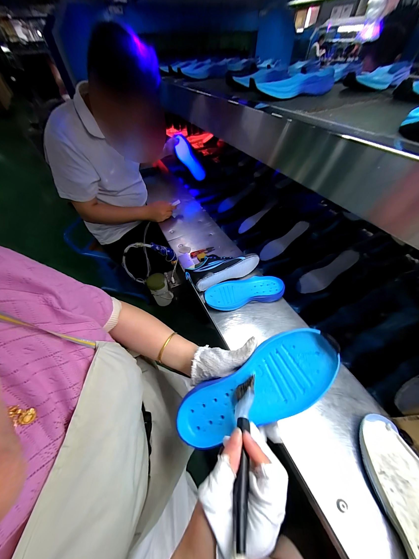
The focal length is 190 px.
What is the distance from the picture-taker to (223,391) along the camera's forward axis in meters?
0.290

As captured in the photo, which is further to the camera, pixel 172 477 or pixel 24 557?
pixel 172 477

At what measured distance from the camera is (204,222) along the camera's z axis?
0.863 m

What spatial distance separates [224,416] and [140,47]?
95.8 centimetres

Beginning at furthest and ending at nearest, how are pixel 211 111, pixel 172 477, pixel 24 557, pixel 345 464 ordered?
pixel 211 111, pixel 345 464, pixel 172 477, pixel 24 557

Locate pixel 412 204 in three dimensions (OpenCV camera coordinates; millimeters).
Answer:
(590, -218, 550)

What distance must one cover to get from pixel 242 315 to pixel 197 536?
0.432 meters

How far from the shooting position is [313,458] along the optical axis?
15.18 inches

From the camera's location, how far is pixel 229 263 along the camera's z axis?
60.3cm

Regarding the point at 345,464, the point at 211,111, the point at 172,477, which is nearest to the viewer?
the point at 172,477

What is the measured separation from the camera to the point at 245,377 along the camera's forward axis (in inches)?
11.36

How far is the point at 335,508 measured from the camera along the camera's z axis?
342 millimetres

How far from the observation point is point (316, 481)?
1.193 feet

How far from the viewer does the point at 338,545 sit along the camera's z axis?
31.7 centimetres

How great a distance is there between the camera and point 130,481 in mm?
197

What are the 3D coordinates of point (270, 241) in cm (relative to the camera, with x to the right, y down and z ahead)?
(25.8, -16.0, 79.1)

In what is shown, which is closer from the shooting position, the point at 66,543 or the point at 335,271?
the point at 66,543

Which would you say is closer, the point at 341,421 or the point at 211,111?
the point at 341,421

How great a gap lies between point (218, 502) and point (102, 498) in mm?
108

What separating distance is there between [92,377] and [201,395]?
0.540ft

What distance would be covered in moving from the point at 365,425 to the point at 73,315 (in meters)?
0.575

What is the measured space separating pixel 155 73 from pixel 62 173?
0.468m

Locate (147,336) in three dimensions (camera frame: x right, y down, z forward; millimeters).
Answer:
(-117, 107, 352)
